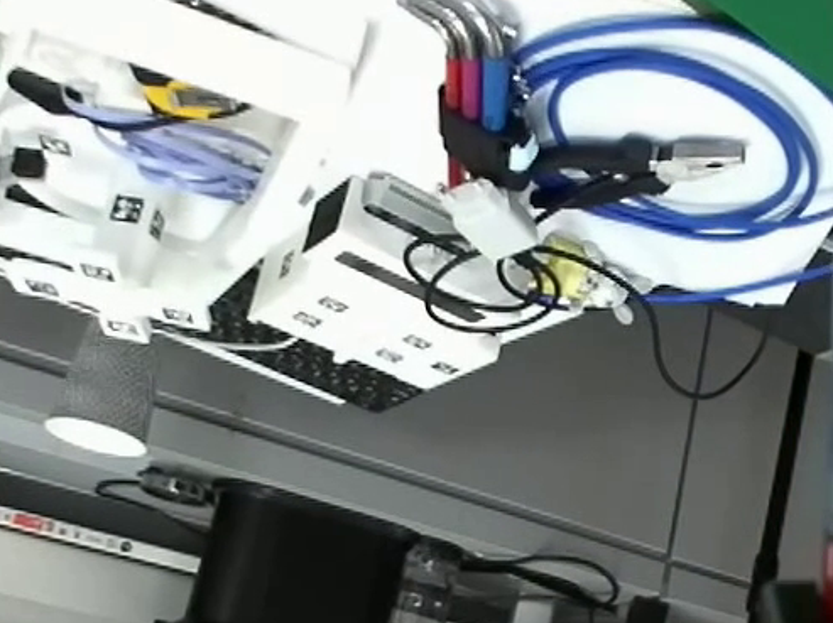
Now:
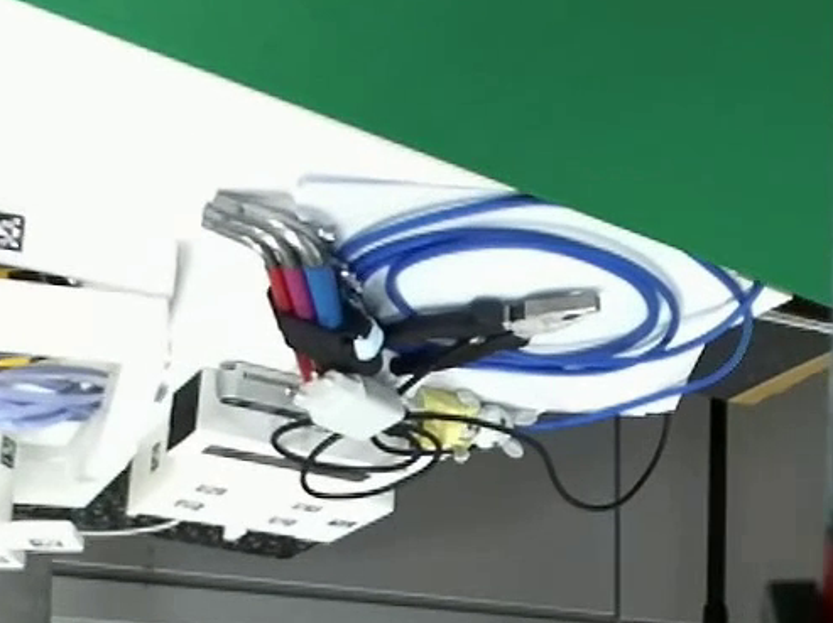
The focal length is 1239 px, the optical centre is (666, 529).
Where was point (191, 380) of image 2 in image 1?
[338, 188]
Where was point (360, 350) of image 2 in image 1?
[514, 159]
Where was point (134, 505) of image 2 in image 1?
[255, 312]
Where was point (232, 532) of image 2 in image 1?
[340, 359]
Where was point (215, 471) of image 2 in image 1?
[342, 283]
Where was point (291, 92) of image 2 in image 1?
out of view
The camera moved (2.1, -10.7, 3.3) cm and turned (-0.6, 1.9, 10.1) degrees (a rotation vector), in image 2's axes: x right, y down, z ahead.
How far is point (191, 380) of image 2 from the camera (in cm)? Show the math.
In image 1: (338, 188)
Lens distortion: small
With the camera's turn undone = (338, 188) rotated by (0.6, -1.9, -10.1) degrees = (236, 238)
Shift in y = 238 - 380 = -142 px
Pixels from centre = 238 - 529 = -291 px
Depth = (focal length * move down - pixels from centre * move ahead) / shift = (1239 * (-10.7) - (-291) * 3.3) / (-142) = (-13257.3 - (-960.3)) / (-142) = -12297 / (-142) = 86.6 cm
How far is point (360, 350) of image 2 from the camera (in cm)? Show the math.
In image 1: (514, 159)
Lens distortion: small
With the camera's turn undone = (514, 159) rotated by (0.6, -1.9, -10.1) degrees = (407, 179)
Shift in y = 179 - 350 = -171 px
Pixels from centre = 179 - 529 = -350 px
Depth = (focal length * move down - pixels from centre * move ahead) / shift = (1239 * (-10.7) - (-350) * 3.3) / (-171) = (-13257.3 - (-1155)) / (-171) = -12102.3 / (-171) = 70.8 cm
